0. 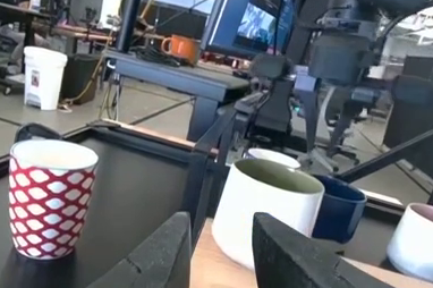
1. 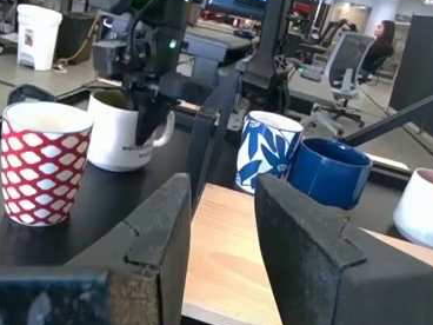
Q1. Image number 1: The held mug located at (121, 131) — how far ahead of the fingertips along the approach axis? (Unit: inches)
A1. Looks like 14.9 inches.

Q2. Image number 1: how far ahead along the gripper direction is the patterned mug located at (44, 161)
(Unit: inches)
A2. It's 8.7 inches.

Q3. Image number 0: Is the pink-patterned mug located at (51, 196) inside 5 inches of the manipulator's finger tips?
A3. no

